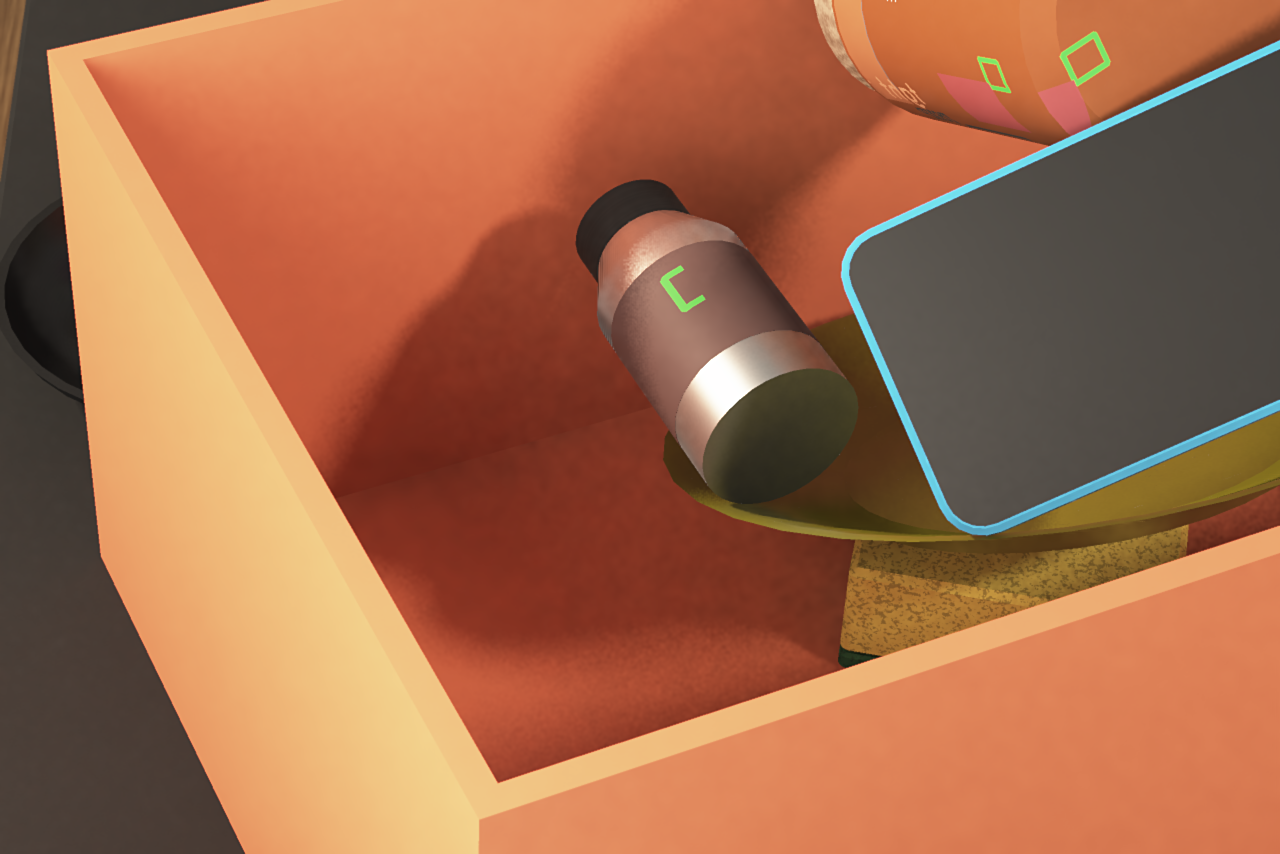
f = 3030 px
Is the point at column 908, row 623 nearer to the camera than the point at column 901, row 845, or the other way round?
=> the point at column 901, row 845
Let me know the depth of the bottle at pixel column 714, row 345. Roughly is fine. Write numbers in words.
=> seventy-three centimetres
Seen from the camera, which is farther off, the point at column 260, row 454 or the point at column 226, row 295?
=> the point at column 226, row 295
